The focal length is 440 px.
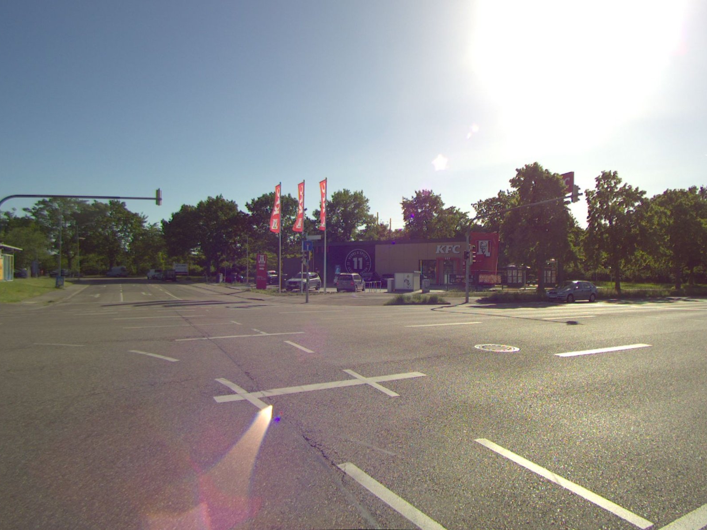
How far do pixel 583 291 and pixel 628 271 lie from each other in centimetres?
5489

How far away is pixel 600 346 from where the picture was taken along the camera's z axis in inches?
334

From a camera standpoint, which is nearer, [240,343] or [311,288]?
[240,343]

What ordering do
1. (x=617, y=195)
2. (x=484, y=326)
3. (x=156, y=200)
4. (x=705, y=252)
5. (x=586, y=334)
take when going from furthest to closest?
(x=705, y=252) > (x=617, y=195) > (x=156, y=200) > (x=484, y=326) > (x=586, y=334)

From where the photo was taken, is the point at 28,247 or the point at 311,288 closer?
the point at 311,288

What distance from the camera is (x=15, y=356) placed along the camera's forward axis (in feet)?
23.5

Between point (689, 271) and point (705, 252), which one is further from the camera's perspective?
point (689, 271)

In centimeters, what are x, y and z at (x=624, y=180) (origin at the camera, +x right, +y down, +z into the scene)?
(2838, -847, 4446)

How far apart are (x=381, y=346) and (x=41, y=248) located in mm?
90160

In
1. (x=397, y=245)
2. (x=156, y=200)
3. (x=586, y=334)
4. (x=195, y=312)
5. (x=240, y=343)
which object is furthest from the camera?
(x=397, y=245)

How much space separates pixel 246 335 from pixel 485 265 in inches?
1738

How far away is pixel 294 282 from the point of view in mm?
39436

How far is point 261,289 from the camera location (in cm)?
3852

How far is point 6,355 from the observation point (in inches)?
287

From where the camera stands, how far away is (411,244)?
53.4m

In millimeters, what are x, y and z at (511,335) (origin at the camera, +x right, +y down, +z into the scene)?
(3624, 1548, 9854)

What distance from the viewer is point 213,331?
10.5m

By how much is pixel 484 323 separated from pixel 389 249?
42549 mm

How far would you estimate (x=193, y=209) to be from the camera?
79295 mm

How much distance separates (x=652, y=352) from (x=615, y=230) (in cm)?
3947

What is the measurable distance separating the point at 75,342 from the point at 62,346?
59 cm

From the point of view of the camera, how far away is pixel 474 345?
8.34 metres

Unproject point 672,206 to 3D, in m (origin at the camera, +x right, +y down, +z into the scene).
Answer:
(35.44, -6.24, 46.91)
